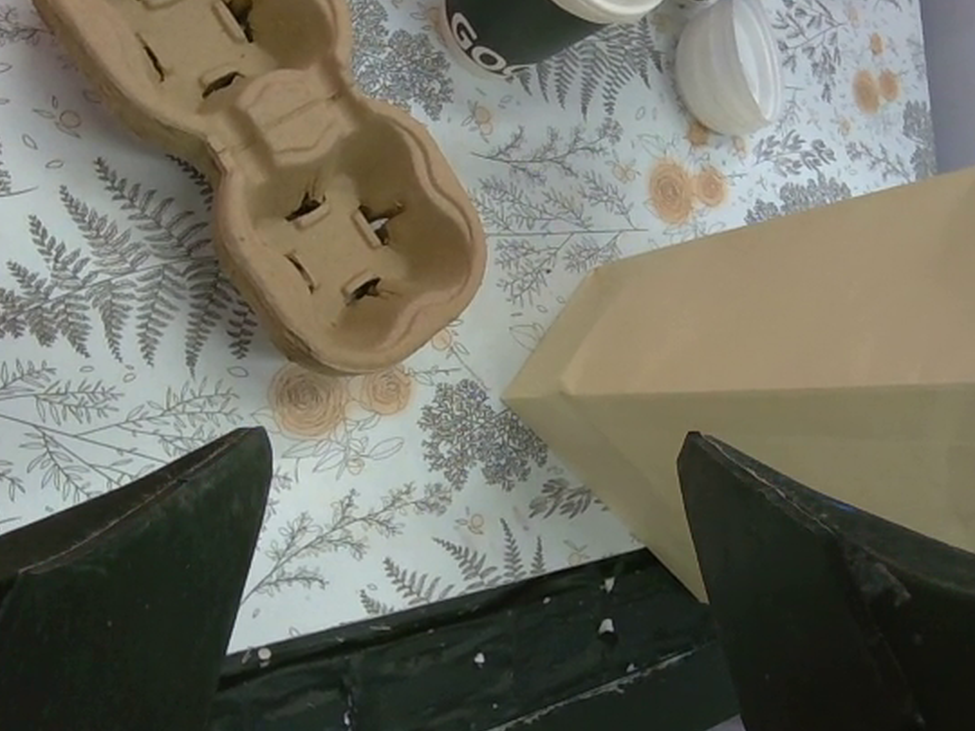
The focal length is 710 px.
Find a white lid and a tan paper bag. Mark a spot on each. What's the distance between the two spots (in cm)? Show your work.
White lid: at (726, 74), depth ≈ 46.1 cm
Tan paper bag: at (876, 342), depth ≈ 23.1 cm
Difference in the image plane ≈ 18.5 cm
Depth difference = 46.1 − 23.1 = 23.0 cm
Total distance = √(difference in the image plane² + depth difference²) = √(18.5² + 23.0²) = 29.5 cm
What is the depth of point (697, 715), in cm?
46.7
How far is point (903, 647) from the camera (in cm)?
7.2
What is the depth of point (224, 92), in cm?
28.7
